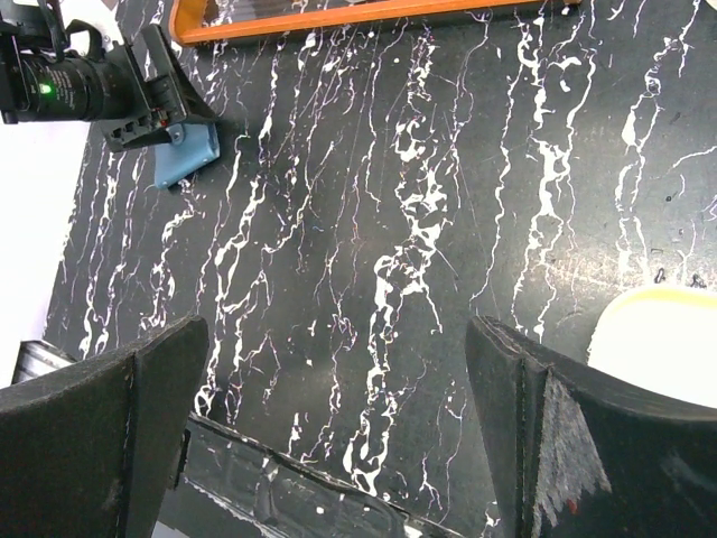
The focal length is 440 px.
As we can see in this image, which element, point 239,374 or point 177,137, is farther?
point 177,137

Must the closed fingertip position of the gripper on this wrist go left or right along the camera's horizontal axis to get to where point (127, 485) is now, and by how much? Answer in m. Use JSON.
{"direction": "left", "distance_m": 0.041}

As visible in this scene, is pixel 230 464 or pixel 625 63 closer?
pixel 625 63

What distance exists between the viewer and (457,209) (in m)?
0.389

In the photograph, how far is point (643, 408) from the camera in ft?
0.215

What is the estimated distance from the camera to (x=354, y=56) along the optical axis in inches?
18.34

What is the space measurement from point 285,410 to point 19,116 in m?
0.351

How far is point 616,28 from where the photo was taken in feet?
1.134

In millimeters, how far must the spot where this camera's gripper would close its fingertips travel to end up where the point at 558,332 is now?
249

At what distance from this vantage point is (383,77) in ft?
1.460

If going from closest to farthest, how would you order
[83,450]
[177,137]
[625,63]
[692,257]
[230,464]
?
[83,450] → [692,257] → [625,63] → [230,464] → [177,137]

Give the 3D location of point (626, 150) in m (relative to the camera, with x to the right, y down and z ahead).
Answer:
(0.203, -0.093, 0.331)

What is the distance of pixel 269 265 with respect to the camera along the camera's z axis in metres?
0.484

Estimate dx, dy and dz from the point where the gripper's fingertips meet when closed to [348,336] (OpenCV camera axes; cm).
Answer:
(-0.2, 4.4, 27.5)

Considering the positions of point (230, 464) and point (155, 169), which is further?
point (155, 169)

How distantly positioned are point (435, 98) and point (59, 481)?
0.414m

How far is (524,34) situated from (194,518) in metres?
0.592

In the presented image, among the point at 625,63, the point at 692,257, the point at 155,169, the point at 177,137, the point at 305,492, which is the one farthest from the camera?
the point at 155,169

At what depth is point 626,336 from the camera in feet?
1.013

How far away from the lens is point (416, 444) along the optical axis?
379 mm

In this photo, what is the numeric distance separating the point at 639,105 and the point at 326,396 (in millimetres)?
360

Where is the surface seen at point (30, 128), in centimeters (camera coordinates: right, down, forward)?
(-49.5, -21.8, 65.7)

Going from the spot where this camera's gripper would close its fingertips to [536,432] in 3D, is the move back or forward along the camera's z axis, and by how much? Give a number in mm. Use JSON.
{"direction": "back", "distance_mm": 56}

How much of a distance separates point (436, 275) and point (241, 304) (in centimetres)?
22.9

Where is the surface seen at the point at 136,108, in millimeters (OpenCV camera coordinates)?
(-234, -173, 457)

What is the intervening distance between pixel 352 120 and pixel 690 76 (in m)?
0.285

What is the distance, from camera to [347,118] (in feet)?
1.506
